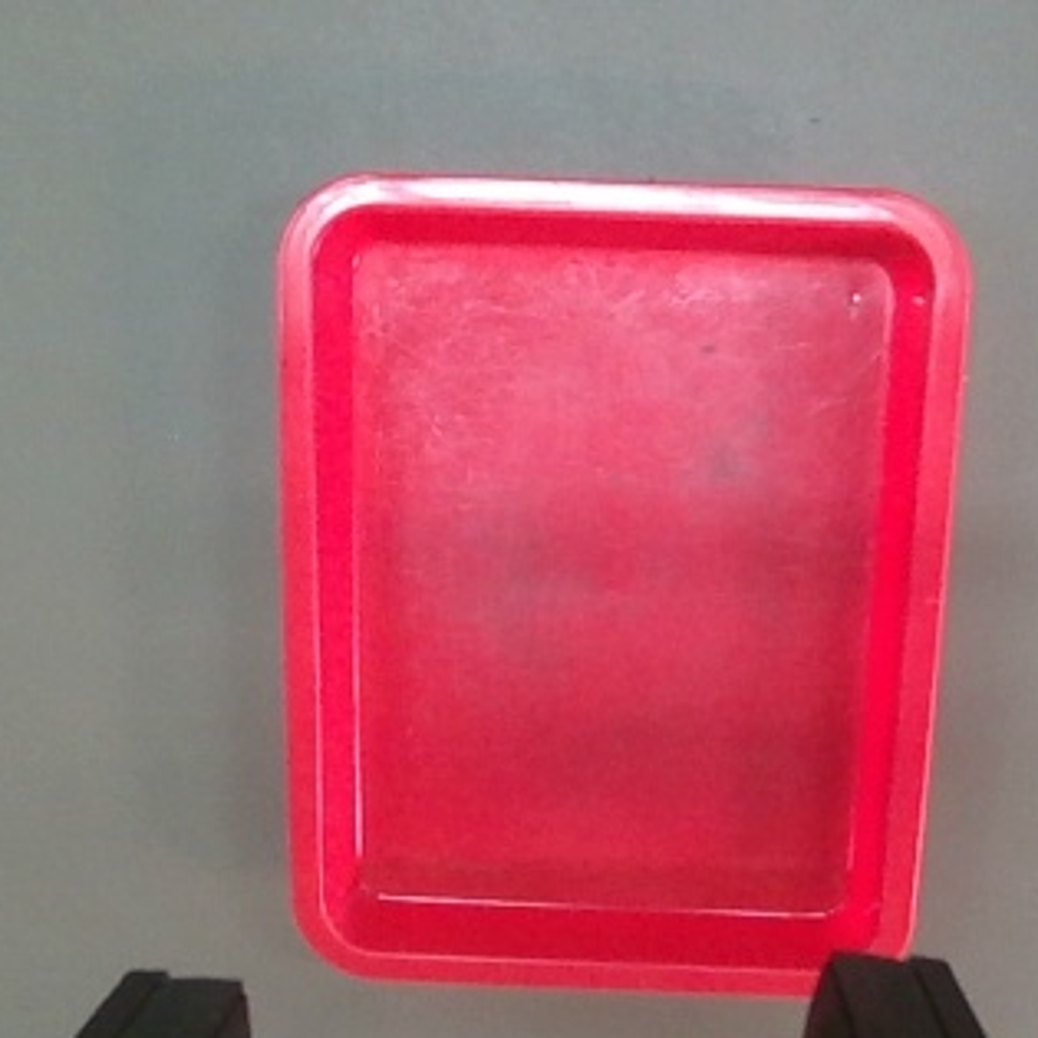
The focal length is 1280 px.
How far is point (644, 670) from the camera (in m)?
0.546
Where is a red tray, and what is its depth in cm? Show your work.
Location: (621, 439)
Opposite edges: (601, 984), (627, 187)
Span in the image = √((627 - 601)² + (984 - 187)²) = 797 px
Actual span ≈ 32.9 cm
Distance = focal length · actual span / span in the image = 1280 · 32.9 / 797 = 52.8 cm
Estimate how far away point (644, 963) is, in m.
0.548
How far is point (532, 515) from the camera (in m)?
0.533
